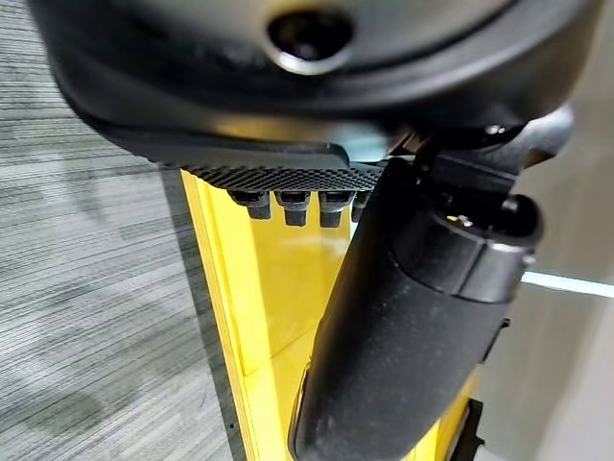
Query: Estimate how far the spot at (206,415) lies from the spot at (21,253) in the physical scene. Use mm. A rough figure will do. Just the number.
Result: 668
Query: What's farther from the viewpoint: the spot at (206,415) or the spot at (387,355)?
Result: spot at (206,415)
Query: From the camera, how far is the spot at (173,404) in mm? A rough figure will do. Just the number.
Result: 769
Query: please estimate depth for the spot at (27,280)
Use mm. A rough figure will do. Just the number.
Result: 490
